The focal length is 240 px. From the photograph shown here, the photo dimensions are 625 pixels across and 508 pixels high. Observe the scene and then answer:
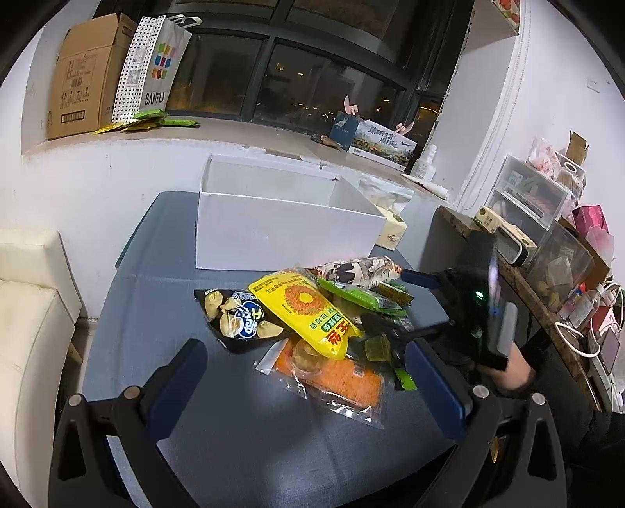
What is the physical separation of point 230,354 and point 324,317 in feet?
0.360

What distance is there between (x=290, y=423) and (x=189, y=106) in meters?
1.133

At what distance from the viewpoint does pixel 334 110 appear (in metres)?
0.924

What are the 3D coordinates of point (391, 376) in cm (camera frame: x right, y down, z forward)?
(10.6, 13.6, 27.4)

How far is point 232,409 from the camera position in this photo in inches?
7.58

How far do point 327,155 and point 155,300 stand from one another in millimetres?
579

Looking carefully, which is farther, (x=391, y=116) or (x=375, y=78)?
(x=391, y=116)

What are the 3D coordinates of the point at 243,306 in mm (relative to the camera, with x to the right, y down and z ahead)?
(-66, 37, 236)

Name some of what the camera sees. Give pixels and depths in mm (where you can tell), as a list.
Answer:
- cardboard box (90, 74)
- cream sofa (27, 313)
- yellow sunflower-seed bag (305, 309): 254 mm
- open white box (281, 231): 322 mm
- SANFU bag (156, 67)
- grey table (164, 313): 247 mm

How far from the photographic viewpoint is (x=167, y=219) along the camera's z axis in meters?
0.389

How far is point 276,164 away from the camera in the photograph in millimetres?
451

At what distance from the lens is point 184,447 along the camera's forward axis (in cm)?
14.6

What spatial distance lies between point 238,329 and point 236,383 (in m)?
0.056

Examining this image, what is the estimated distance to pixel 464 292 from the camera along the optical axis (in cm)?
16.1

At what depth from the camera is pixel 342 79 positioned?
830 millimetres

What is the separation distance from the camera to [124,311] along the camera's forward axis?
0.737 ft

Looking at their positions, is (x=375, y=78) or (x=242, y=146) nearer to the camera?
(x=242, y=146)

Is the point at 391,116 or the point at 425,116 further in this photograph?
the point at 391,116
